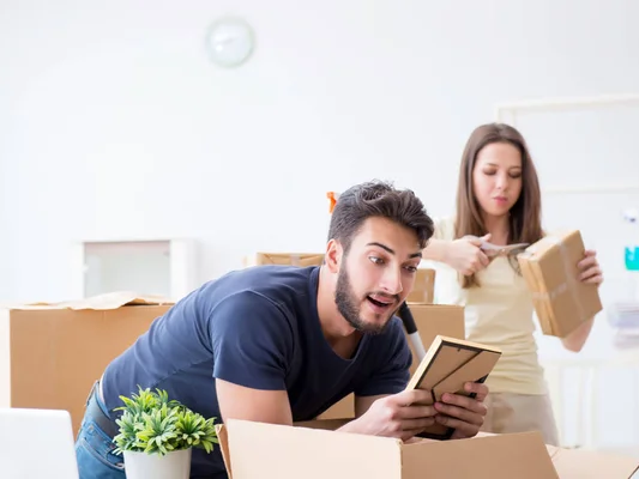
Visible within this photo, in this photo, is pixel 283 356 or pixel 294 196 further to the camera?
pixel 294 196

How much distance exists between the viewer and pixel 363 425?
1.39 m

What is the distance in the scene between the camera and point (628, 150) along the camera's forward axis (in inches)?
157

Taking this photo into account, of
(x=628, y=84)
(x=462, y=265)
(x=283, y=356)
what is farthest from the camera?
(x=628, y=84)

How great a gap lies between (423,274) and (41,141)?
9.01 ft

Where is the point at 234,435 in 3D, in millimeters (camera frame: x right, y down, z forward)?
(-113, 261, 1285)

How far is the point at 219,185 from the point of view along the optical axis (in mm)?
4400

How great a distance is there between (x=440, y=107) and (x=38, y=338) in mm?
2562

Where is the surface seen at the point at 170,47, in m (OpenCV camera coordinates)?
(-0.69, -0.89, 4.46)

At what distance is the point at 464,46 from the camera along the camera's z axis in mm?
4173

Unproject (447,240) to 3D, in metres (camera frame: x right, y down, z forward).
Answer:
(0.33, 0.00, 2.44)

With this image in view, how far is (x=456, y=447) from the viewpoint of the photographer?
1181 millimetres

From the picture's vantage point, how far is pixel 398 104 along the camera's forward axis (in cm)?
424

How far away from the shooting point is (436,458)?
45.4 inches

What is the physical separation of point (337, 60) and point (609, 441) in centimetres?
199

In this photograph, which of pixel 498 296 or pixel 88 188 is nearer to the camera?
pixel 498 296

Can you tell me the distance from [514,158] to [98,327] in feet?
3.56

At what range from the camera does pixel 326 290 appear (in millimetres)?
1567

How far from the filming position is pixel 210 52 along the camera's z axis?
439cm

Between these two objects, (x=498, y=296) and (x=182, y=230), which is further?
(x=182, y=230)

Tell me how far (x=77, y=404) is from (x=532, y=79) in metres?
2.69

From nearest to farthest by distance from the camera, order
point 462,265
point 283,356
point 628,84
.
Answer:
point 283,356 < point 462,265 < point 628,84

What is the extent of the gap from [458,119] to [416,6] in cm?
53
